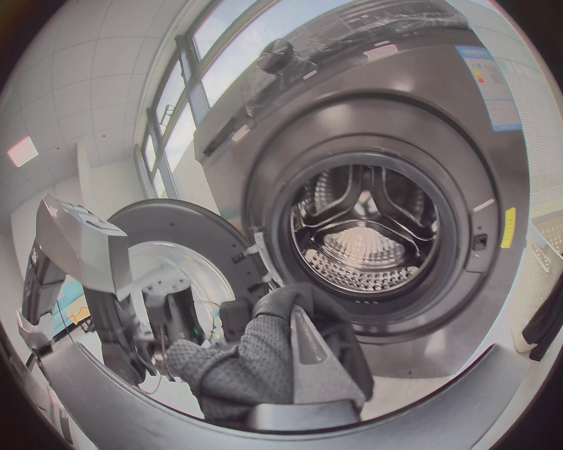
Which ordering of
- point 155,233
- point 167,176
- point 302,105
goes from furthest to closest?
point 167,176 → point 155,233 → point 302,105

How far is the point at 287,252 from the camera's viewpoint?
0.331 m

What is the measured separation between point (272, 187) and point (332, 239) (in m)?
0.389

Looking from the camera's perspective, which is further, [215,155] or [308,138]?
[215,155]

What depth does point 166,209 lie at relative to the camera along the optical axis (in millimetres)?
245

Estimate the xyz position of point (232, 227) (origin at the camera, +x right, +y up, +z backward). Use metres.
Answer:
(-0.104, -0.006, -0.308)

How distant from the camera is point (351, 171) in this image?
0.432 m

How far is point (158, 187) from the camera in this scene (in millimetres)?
2639

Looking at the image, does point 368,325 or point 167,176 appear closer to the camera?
point 368,325

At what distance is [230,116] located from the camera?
22.9cm

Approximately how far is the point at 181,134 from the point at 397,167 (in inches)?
89.23

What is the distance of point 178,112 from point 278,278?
2296 mm

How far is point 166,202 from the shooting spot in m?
0.250

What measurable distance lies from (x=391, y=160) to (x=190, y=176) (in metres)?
2.042

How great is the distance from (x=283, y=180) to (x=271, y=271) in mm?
210

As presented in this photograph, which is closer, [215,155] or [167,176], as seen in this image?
[215,155]

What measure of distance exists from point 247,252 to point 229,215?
11.0cm

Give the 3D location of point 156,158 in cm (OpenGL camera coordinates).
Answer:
(-226.1, 118.5, -209.1)

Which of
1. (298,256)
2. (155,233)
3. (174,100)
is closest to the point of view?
(155,233)

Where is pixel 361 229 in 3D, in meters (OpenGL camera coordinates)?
(0.267, -0.017, -0.484)

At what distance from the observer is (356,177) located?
42.6 cm

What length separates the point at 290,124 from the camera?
0.196m

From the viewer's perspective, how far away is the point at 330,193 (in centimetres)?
50.9
